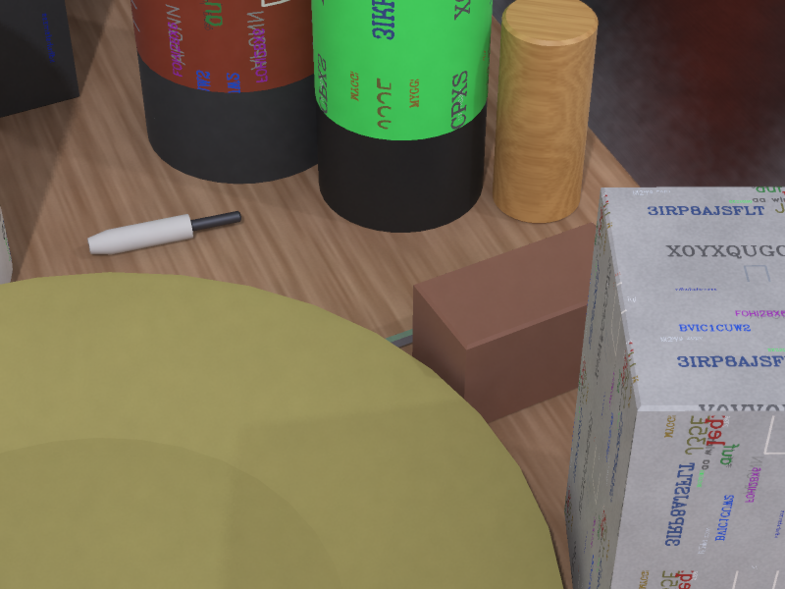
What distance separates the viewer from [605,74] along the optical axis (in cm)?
171.7

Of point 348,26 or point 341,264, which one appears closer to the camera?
point 348,26

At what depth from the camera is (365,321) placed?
52.0 centimetres

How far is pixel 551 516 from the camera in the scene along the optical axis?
0.46 m

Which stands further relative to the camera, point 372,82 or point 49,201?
point 49,201

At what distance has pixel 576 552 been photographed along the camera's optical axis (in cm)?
43.0

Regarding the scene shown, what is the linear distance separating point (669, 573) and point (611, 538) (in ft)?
0.05

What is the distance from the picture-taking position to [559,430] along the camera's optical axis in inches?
19.06

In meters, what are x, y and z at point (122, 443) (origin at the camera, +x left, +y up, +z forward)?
(0.081, -0.045, 0.474)

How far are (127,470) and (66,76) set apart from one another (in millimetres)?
201

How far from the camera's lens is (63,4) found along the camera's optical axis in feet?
1.93

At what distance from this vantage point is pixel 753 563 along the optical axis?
358 mm

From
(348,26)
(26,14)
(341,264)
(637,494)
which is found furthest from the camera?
(26,14)

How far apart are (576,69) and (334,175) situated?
0.09m

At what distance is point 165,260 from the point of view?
0.54 m

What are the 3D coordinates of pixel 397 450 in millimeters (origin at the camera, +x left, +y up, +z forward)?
(-2, -45, 458)

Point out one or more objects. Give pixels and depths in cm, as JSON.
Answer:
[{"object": "cylinder", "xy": [543, 108], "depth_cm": 52.4}]
